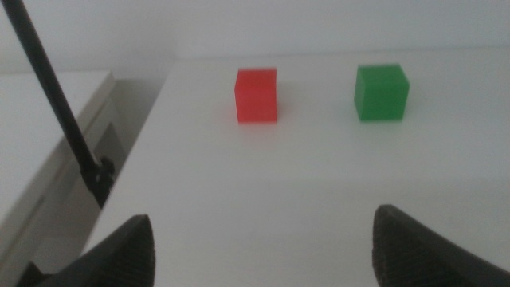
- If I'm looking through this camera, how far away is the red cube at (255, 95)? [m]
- 0.428 meters
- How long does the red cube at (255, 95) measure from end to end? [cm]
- 7.2 centimeters
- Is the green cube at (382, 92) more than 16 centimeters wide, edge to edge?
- nope
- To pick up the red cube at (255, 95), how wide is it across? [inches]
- 2.0 inches
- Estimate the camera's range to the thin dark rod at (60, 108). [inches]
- 16.5 inches
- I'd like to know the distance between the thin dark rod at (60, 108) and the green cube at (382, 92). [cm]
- 37.3 centimeters
